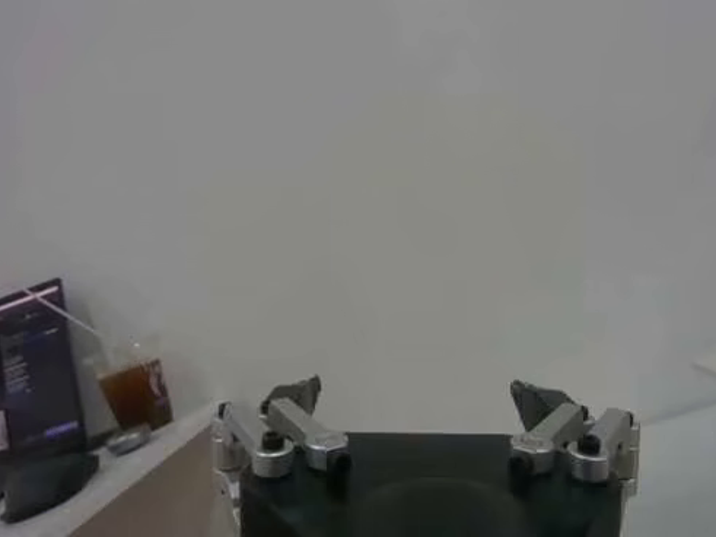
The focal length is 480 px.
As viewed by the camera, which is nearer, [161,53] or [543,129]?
[543,129]

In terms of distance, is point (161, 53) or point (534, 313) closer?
point (534, 313)

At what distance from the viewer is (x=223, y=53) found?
0.69 metres

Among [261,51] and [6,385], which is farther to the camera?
[6,385]

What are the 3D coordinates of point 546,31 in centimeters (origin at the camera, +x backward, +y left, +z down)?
(-60.5, -24.6, -30.9)

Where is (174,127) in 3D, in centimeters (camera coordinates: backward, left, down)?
(-71.6, 26.4, -20.3)

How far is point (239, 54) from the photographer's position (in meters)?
0.69

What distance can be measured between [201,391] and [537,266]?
525 mm

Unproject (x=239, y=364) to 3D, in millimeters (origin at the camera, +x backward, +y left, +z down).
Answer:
(-728, 173, 142)

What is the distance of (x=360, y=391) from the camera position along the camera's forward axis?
2.281ft

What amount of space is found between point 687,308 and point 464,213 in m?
0.32

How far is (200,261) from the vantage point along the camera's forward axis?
0.72 metres

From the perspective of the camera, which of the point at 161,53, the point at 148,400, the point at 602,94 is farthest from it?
the point at 161,53

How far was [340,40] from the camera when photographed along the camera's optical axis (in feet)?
2.16

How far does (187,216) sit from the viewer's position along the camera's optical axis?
28.49 inches

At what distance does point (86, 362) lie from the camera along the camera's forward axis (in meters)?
0.75

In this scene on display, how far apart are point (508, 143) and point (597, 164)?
0.12 meters

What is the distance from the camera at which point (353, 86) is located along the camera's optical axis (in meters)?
0.66

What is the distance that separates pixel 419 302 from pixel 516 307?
0.13m

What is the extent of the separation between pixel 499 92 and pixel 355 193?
0.24 metres

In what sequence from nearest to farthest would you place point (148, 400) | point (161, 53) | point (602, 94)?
point (602, 94)
point (148, 400)
point (161, 53)

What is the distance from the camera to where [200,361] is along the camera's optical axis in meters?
0.74

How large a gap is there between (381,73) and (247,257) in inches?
12.57
